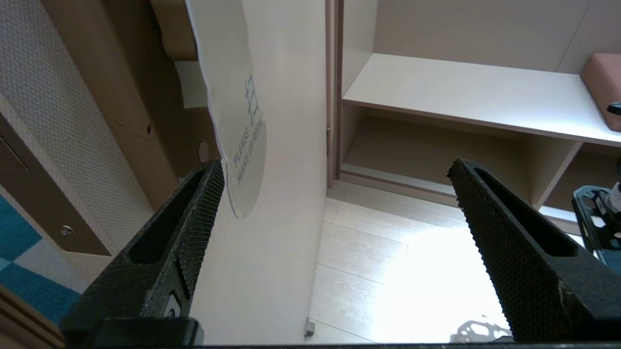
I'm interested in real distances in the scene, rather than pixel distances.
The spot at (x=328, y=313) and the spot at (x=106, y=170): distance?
94.3 cm
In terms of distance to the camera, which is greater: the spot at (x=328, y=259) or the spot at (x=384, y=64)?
the spot at (x=384, y=64)
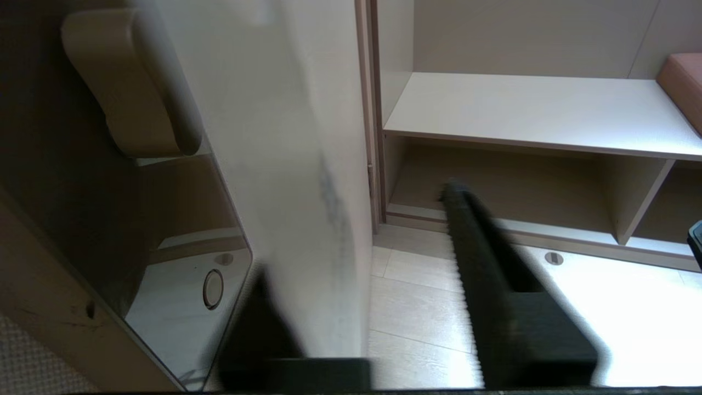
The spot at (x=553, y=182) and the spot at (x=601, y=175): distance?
15.6 cm
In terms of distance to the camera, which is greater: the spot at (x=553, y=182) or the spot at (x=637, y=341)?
the spot at (x=553, y=182)
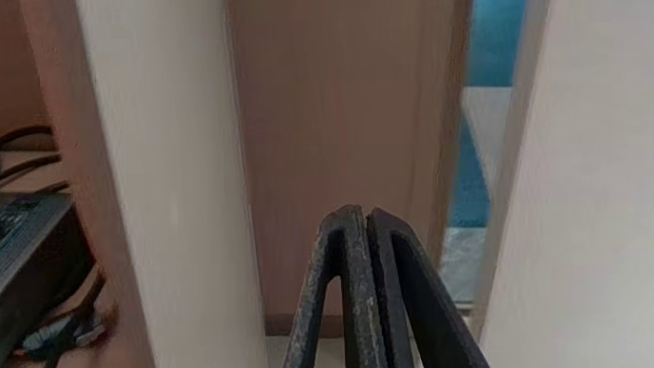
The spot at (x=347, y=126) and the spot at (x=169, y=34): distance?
34.7 cm
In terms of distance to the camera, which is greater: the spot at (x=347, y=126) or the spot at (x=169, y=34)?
the spot at (x=347, y=126)
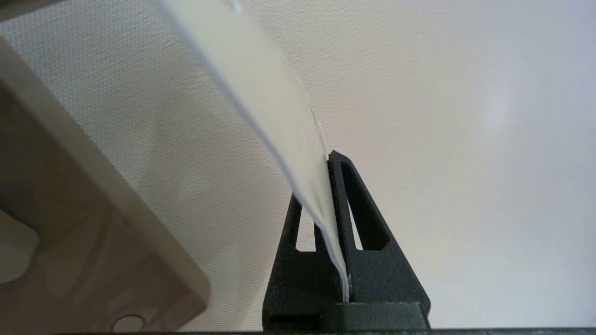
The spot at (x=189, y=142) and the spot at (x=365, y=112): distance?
12.6 cm
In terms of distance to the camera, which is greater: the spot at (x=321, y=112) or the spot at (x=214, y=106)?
the spot at (x=321, y=112)
